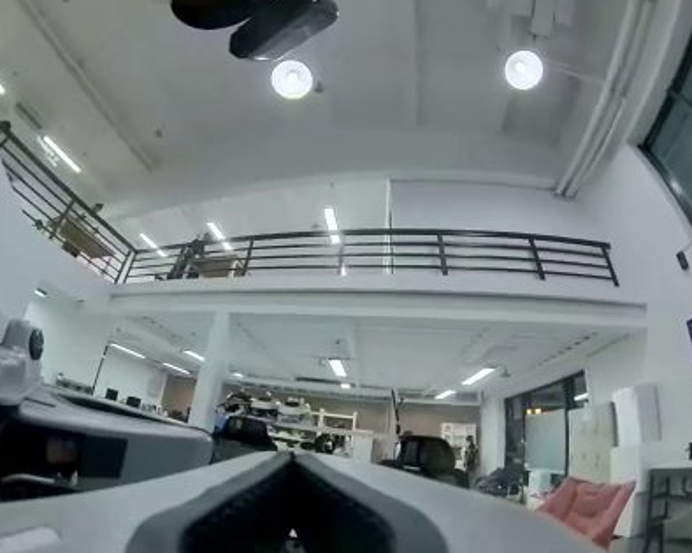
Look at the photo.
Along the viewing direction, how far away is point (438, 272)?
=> The depth is 343 centimetres.
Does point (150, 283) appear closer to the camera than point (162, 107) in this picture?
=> yes
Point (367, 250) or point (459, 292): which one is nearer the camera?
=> Point (459, 292) is closest.
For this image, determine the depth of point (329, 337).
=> Estimated at 429 centimetres.
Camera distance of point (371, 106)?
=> Looks like 440 centimetres.
